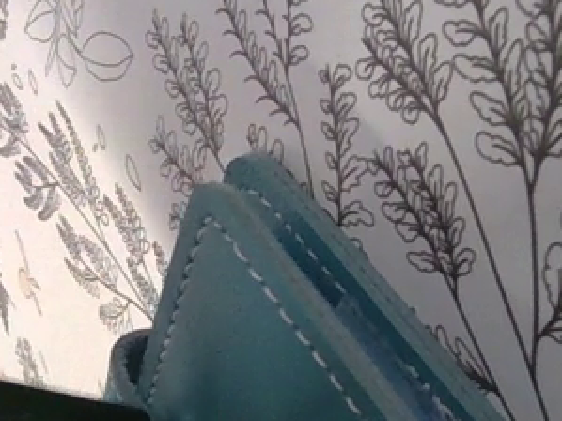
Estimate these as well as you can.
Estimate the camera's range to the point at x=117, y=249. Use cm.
approximately 15.4 cm

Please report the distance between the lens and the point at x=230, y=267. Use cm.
approximately 9.0 cm

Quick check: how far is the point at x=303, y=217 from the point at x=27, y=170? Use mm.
approximately 112 mm

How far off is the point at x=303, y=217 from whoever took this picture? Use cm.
approximately 9.7 cm

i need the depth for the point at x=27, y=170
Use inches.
approximately 7.5 in

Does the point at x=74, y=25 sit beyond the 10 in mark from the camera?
no

